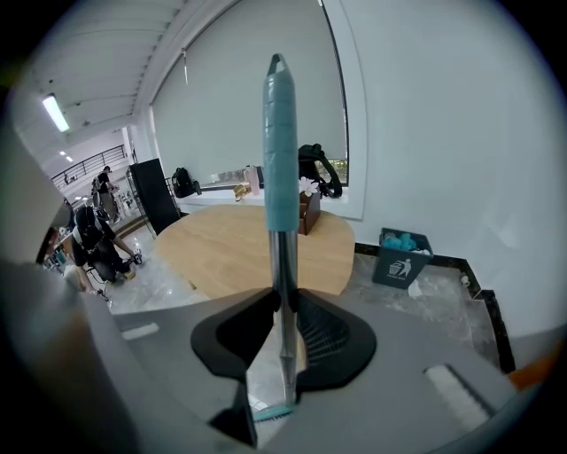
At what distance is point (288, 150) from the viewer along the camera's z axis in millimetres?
76

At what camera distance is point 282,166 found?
78mm

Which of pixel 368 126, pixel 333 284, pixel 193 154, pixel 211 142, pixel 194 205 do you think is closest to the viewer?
pixel 333 284

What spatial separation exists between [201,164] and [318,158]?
1.65m

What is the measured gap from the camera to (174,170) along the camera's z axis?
6.647 ft

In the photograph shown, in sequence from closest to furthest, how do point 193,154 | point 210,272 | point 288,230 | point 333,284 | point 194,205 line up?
point 288,230 → point 333,284 → point 210,272 → point 193,154 → point 194,205

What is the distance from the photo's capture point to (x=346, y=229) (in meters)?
0.42

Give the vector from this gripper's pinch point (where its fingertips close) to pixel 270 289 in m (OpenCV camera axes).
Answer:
(-0.006, -0.001, -0.006)

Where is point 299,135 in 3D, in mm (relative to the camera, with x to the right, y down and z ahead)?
(91, -665, 877)

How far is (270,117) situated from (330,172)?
2.559 ft

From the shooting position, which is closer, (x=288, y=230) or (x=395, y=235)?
(x=288, y=230)

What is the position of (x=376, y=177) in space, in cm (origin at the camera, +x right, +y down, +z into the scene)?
(48.5, -25.4, 61.6)

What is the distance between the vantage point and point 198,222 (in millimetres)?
656

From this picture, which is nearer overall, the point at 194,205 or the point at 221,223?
the point at 221,223

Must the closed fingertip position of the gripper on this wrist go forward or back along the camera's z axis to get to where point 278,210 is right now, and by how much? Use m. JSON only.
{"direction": "back", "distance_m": 0.022}

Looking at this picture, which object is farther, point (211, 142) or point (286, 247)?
point (211, 142)

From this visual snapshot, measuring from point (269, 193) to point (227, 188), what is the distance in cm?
182.7

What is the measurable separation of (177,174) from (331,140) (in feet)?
7.66

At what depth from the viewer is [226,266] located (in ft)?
1.12

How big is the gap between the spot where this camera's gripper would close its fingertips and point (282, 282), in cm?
1.4

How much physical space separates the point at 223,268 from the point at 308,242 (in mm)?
253

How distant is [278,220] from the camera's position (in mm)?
86

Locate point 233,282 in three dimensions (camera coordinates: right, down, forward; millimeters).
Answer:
(-126, 136, 289)

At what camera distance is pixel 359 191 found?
2.275 ft

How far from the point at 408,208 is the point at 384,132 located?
1.406ft

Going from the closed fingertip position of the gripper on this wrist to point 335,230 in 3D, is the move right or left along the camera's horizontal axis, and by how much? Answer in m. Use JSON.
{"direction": "right", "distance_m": 0.168}

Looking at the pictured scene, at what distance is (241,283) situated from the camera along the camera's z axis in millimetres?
286
